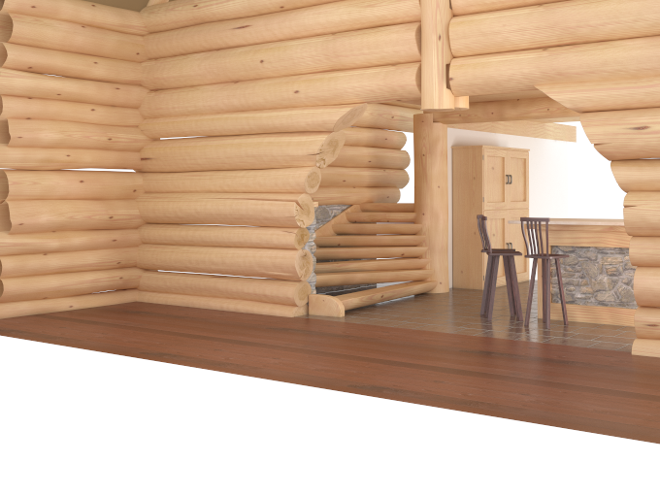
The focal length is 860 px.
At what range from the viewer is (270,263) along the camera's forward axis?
11541 millimetres

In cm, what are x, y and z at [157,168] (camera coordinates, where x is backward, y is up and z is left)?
(-1309, 120, 261)

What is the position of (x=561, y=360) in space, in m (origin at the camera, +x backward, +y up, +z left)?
(-8.32, -1.09, -2.23)

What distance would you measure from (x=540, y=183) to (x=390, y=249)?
5199 millimetres

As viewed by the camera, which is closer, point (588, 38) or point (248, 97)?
point (588, 38)

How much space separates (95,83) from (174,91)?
3.65 feet

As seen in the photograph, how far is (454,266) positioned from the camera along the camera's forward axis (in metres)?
14.6

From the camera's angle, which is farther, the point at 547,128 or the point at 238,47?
the point at 547,128

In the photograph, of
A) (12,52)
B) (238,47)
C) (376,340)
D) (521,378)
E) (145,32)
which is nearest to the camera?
(521,378)

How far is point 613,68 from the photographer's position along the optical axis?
8618mm

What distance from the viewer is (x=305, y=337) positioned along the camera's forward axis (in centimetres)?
981

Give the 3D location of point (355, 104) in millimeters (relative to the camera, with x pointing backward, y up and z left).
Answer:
(-10736, 1799, -323)

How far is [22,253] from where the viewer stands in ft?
38.5

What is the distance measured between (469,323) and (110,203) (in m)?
5.61

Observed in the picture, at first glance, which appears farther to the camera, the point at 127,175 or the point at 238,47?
the point at 127,175

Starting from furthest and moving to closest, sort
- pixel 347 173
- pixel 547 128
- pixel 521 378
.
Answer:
pixel 547 128, pixel 347 173, pixel 521 378

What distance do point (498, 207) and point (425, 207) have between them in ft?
5.05

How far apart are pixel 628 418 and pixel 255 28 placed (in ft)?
24.8

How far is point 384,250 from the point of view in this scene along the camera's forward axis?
13636mm

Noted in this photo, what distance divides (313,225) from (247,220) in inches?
36.1

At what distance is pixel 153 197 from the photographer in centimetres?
1298

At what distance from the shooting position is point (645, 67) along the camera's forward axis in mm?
8431

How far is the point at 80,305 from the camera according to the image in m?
12.4
